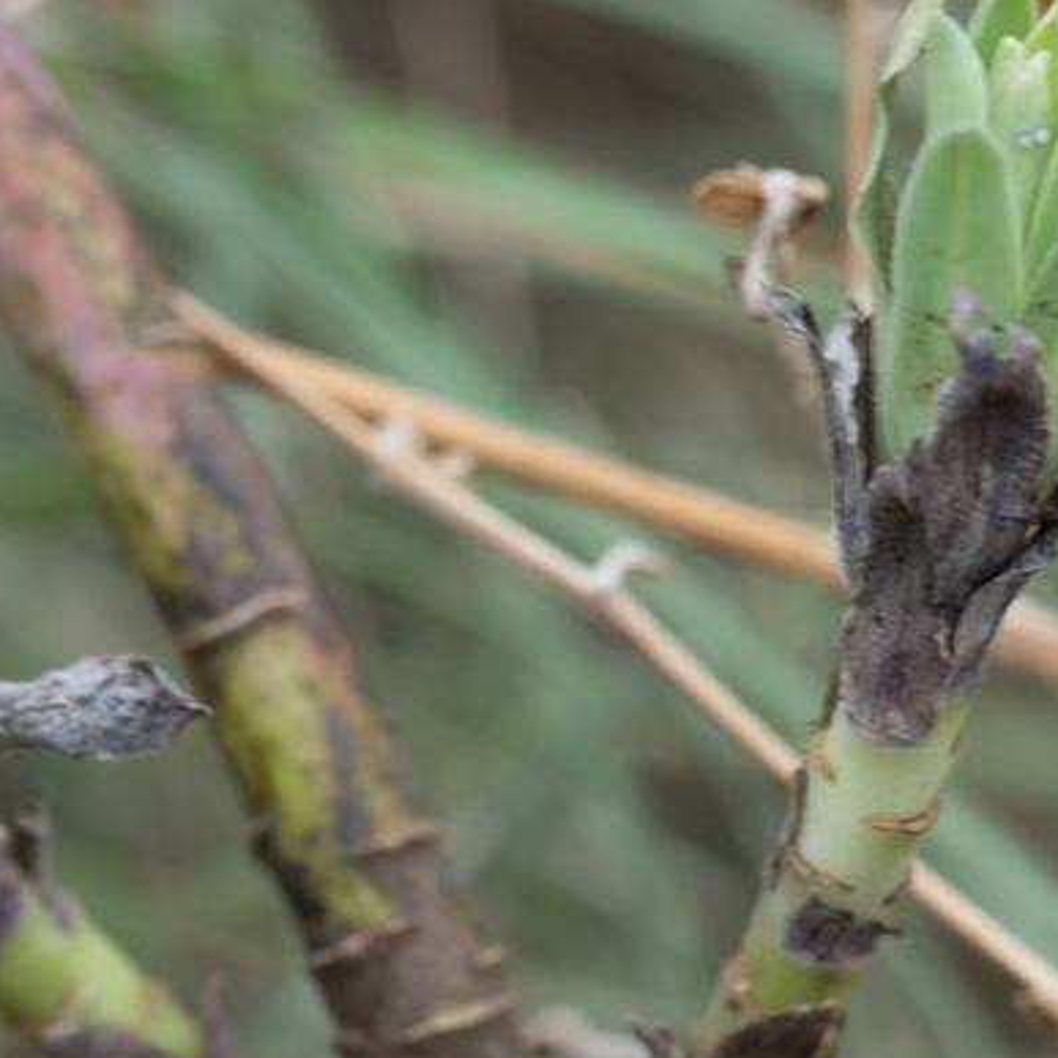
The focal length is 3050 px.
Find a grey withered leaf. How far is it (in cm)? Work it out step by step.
Pixel: (952, 542)
Edge pixels: (876, 739), (1023, 329)
Size in the image = √((1023 − 876)² + (739 − 329)²) = 436 px
Actual size ≈ 2.1 cm
Depth = focal length × actual size / size in the image = 3050 × 2.1 / 436 = 14.7 cm
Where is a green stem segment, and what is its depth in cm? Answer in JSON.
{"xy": [835, 870], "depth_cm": 16.1}
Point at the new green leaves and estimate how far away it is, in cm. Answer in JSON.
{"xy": [1032, 187], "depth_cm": 14.4}
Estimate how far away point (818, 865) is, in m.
0.162
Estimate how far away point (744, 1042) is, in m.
0.170
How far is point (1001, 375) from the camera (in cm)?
13.7
